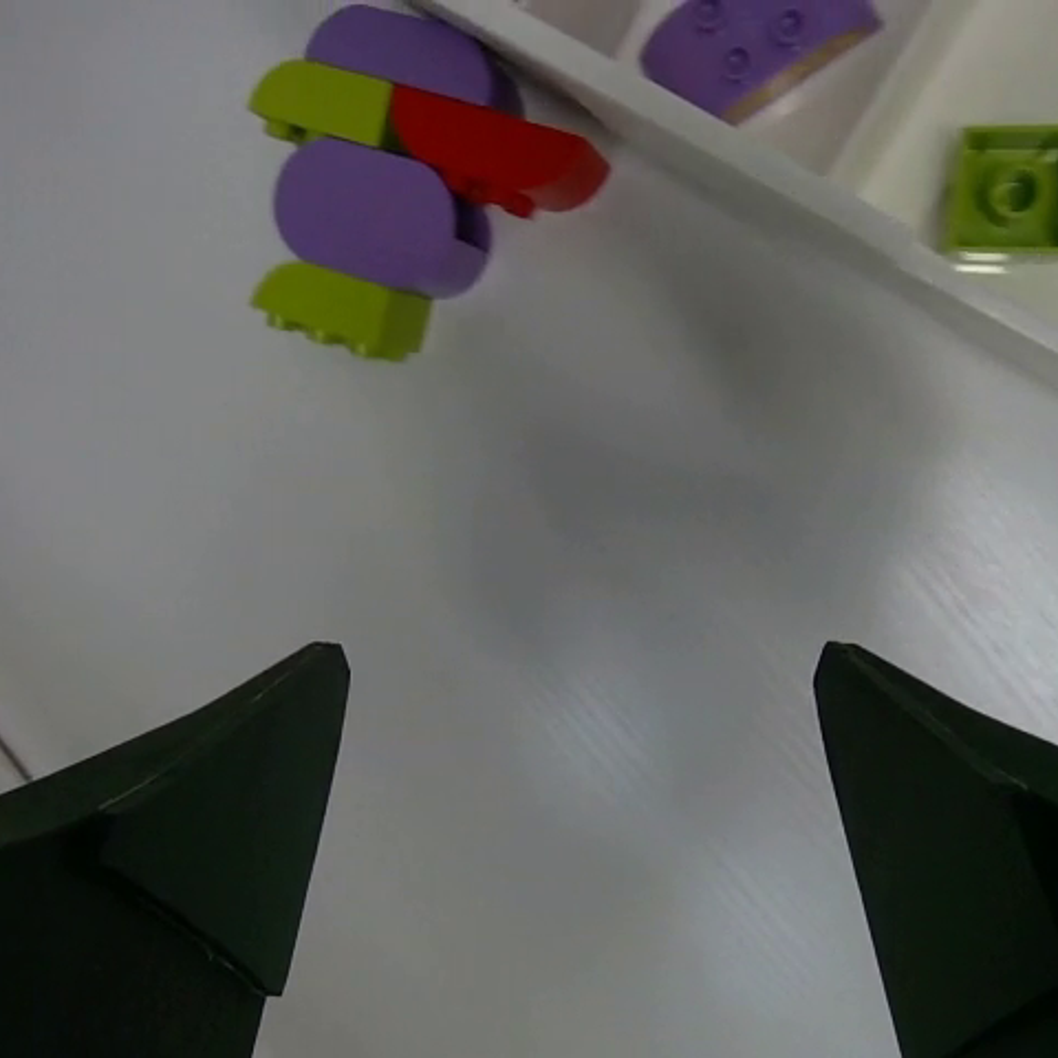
Query: Would nudging the camera leftward bring the green lego at (1017, 175) closer to the middle of the view?
Result: No
Query: Suppose a straight sweep across the picture passes the purple lego at (371, 214) and then the green lego at (1017, 175). Does it end on the right or left side?
Result: Right
